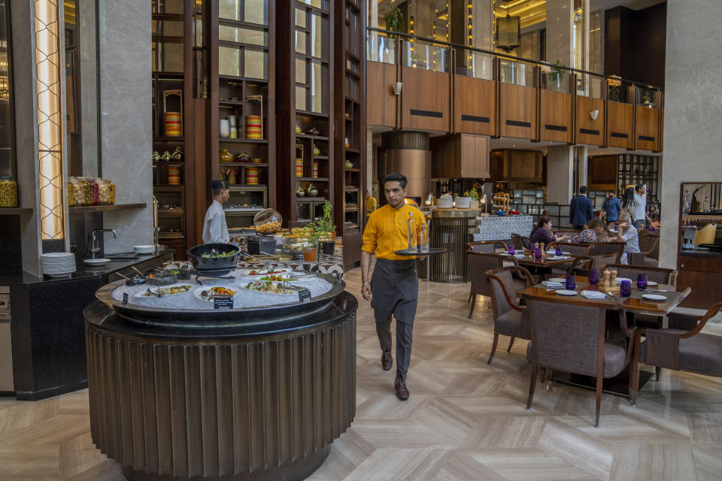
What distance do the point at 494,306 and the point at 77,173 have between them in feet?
12.6

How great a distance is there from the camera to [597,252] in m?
7.01

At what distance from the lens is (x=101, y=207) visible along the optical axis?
14.0ft

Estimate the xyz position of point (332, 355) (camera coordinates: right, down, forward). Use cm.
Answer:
(-14, 54, 241)

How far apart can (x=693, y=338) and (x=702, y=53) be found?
4.04m

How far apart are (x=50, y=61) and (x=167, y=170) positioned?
11.1 ft

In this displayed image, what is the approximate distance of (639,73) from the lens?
62.4 feet

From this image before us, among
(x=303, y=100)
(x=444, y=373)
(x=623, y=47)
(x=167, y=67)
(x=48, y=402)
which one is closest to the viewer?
(x=48, y=402)

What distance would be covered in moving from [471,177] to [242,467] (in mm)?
11303

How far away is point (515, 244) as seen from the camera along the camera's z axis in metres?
7.70

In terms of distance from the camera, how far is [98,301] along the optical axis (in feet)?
8.84

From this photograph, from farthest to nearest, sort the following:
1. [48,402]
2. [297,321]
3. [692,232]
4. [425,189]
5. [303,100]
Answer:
1. [425,189]
2. [303,100]
3. [692,232]
4. [48,402]
5. [297,321]

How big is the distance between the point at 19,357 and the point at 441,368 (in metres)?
3.10

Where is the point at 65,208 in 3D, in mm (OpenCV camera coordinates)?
(-2239, -242, 3896)

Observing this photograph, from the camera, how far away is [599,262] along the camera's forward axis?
19.6 ft

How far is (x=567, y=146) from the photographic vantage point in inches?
591

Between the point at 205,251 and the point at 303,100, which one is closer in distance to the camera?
the point at 205,251

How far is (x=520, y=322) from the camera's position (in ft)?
13.1

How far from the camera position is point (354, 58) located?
9727 mm

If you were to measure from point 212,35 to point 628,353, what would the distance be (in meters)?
6.31

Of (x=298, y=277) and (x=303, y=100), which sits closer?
(x=298, y=277)

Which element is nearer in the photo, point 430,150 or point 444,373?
point 444,373

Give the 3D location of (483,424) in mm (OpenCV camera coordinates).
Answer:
(770, 1152, 3219)
